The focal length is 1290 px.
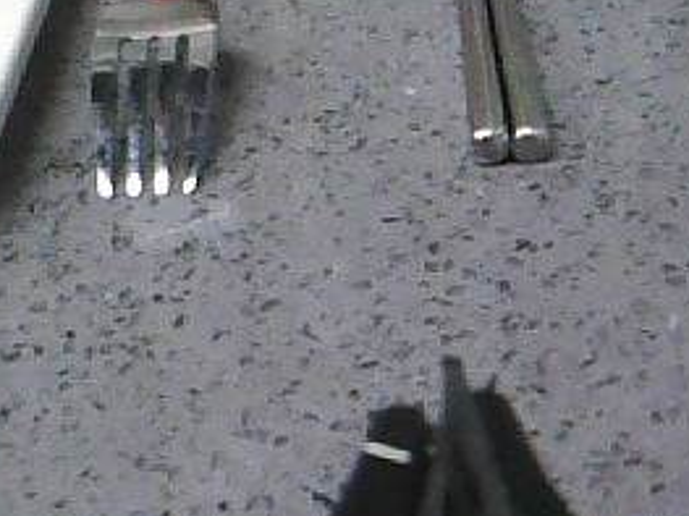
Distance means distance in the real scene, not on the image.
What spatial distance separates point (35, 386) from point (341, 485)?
0.164ft

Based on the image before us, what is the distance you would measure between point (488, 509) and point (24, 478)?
0.106 metres

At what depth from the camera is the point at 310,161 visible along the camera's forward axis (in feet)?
0.775

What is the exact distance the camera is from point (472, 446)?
4.01 inches

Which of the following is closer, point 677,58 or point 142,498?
point 142,498

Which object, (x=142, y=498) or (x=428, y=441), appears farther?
(x=142, y=498)

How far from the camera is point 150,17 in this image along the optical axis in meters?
0.252

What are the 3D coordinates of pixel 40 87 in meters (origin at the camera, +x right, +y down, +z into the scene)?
(-0.061, -0.034, 0.262)

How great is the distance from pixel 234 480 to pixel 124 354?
31 millimetres

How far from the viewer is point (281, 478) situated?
180 millimetres

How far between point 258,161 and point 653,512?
0.101m

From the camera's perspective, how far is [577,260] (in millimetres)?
210

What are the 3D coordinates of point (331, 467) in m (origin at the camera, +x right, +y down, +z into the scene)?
(-0.002, 0.029, 0.181)

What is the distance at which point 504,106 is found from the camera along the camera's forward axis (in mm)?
241

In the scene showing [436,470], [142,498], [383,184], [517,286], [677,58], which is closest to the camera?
[436,470]

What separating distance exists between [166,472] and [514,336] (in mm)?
55

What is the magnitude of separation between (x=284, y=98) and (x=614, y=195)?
69 millimetres

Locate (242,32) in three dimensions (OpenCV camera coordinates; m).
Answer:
(-0.022, -0.048, 0.274)

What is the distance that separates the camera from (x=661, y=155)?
23.1 centimetres

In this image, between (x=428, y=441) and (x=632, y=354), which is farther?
(x=632, y=354)

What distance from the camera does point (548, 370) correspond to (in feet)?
0.628

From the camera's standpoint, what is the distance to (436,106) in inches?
9.77

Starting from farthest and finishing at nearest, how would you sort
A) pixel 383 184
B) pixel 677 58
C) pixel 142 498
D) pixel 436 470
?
pixel 677 58, pixel 383 184, pixel 142 498, pixel 436 470
